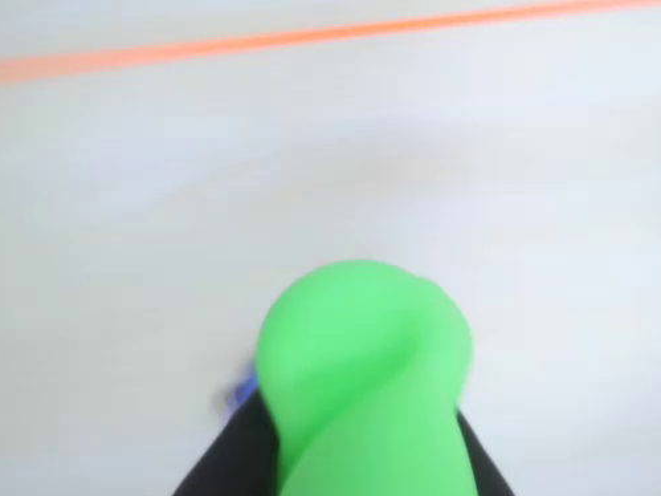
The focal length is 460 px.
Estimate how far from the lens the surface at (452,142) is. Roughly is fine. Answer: ~11 inches
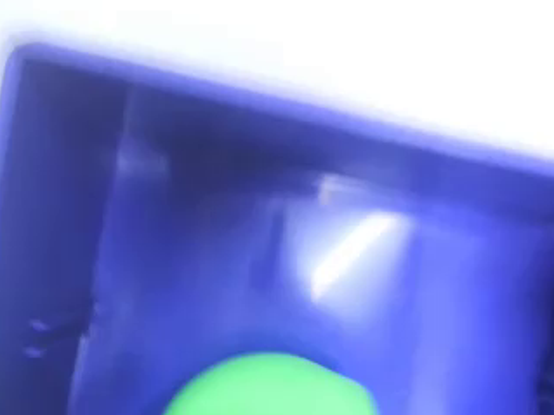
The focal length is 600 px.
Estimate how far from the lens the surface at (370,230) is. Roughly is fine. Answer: ~7 inches
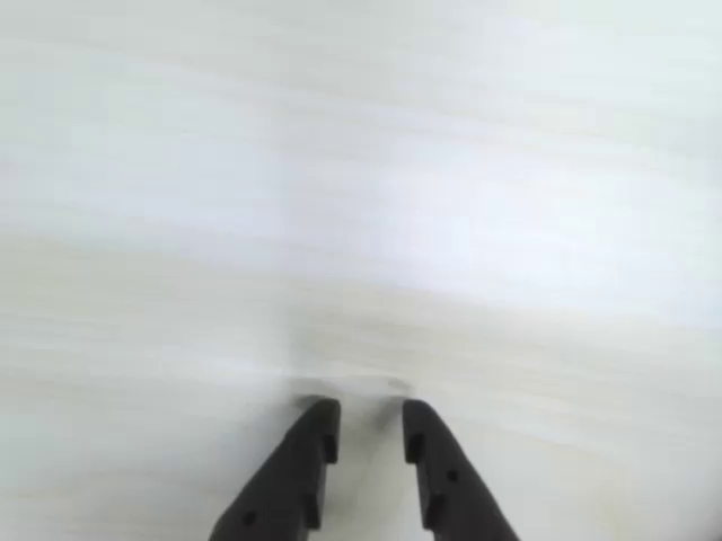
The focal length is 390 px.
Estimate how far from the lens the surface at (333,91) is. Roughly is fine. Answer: ~5 inches
